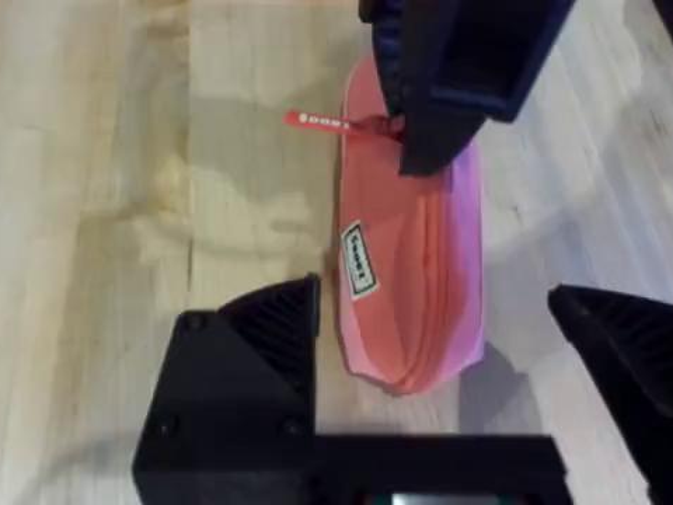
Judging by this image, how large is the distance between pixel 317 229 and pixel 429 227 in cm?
10.9

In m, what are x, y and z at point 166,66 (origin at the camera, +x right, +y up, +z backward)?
(-0.123, 0.134, -0.366)

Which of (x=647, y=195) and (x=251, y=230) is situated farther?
(x=647, y=195)

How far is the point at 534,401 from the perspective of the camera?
28.9 centimetres

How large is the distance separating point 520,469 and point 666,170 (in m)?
0.352

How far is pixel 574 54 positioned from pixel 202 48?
28.7 cm

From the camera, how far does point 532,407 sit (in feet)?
0.943

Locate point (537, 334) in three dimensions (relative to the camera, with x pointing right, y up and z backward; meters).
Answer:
(0.119, -0.049, -0.306)

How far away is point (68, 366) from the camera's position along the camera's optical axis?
272 millimetres

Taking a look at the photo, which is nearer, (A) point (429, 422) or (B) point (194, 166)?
(A) point (429, 422)

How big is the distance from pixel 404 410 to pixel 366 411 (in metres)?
0.021

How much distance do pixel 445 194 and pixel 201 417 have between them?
0.145 meters

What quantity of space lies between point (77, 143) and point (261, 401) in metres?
0.279

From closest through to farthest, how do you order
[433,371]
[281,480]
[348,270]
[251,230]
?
[281,480] → [433,371] → [348,270] → [251,230]

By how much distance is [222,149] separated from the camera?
34.0cm

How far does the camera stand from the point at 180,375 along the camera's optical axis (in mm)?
131

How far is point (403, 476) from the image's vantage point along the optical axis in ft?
0.312

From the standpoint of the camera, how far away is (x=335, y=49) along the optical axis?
38.7 centimetres

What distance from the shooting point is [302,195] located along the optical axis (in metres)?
0.330

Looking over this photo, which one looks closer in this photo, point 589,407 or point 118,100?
point 589,407

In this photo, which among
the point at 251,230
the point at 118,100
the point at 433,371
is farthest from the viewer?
the point at 118,100

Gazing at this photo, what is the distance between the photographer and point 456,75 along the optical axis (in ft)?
0.490

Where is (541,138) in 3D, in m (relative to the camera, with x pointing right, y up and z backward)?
(0.146, 0.081, -0.369)
